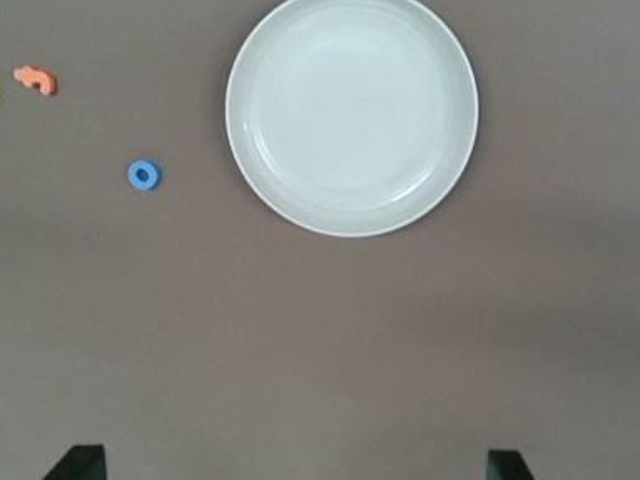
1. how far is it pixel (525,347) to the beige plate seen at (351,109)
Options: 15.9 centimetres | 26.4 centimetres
26.4 centimetres
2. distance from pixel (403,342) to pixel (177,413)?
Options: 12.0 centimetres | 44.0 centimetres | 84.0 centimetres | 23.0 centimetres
23.0 centimetres
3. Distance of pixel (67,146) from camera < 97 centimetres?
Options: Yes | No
Yes
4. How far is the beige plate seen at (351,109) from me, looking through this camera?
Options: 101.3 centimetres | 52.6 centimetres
52.6 centimetres
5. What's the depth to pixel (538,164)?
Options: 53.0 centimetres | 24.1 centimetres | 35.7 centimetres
53.0 centimetres
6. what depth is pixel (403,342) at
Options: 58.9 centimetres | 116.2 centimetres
58.9 centimetres
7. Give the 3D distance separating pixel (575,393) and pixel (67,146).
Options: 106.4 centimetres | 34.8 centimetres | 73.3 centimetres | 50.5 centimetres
50.5 centimetres
